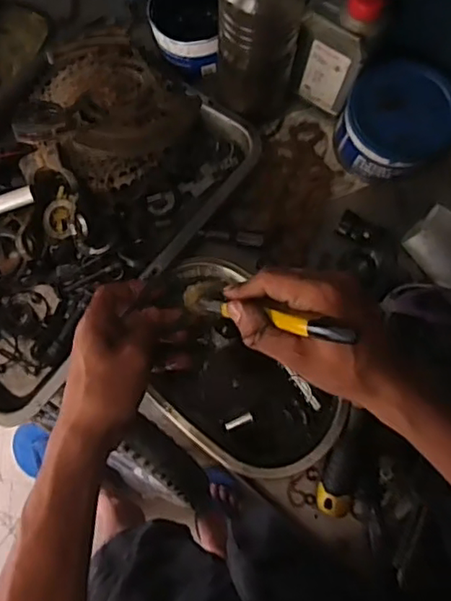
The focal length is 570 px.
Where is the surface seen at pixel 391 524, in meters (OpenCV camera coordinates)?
(0.140, 0.187, 0.568)

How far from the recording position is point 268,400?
585mm

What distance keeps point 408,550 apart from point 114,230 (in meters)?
0.387

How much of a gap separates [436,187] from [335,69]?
0.173m

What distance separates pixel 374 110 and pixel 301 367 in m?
0.278

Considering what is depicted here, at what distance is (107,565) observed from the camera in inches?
33.10

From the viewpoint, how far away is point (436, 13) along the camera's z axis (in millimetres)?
505

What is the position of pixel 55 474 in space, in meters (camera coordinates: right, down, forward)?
(-0.119, 0.117, 0.413)

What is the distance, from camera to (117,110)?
575 mm

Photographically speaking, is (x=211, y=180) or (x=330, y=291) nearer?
(x=330, y=291)

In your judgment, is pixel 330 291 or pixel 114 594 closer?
pixel 330 291

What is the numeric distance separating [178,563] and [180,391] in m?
0.268

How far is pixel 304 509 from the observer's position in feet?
1.901

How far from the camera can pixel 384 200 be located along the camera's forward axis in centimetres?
64.1

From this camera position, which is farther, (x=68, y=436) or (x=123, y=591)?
(x=123, y=591)

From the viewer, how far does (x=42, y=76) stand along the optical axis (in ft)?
2.042

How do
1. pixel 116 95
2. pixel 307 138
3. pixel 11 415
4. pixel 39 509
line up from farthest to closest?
pixel 307 138 > pixel 116 95 > pixel 11 415 > pixel 39 509

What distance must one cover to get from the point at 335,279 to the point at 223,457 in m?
0.214

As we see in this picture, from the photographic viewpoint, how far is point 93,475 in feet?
1.419

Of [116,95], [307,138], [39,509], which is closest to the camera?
[39,509]

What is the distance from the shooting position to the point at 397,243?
24.71 inches

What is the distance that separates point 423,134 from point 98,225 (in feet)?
1.109

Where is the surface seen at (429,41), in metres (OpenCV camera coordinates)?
(0.193, -0.247, 0.535)
